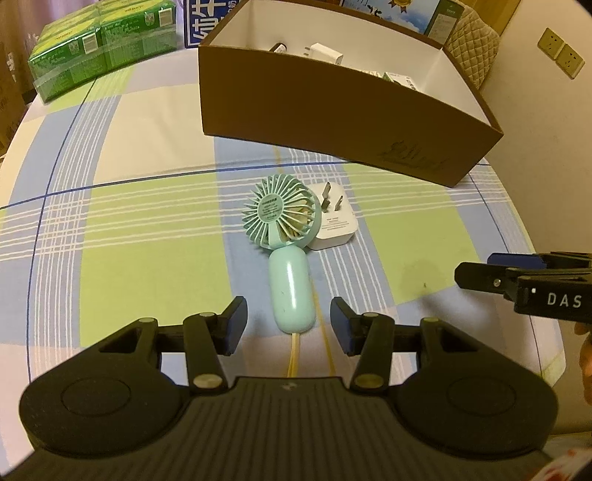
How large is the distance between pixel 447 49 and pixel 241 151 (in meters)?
0.40

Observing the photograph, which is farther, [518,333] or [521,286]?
[518,333]

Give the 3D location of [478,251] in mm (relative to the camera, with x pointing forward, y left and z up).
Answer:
(295, -243, -19)

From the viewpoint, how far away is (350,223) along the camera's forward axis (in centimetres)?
24.9

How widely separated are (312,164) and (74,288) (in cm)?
28.5

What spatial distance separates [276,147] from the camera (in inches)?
12.19

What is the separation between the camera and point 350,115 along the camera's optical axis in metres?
0.26

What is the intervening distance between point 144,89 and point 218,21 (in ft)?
0.59

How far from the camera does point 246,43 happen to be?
39.4 centimetres

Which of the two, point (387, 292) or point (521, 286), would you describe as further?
point (387, 292)

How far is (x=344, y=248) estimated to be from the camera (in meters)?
0.27

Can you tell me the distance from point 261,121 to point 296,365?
240 mm

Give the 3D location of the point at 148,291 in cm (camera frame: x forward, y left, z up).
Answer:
(21.5, 12.2, -4.8)

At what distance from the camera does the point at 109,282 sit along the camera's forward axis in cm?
21.0

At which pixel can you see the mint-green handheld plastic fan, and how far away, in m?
[287, 252], 0.216 m

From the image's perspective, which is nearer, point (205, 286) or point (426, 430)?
point (426, 430)

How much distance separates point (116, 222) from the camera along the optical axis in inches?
9.32

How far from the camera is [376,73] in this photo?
16.75 inches
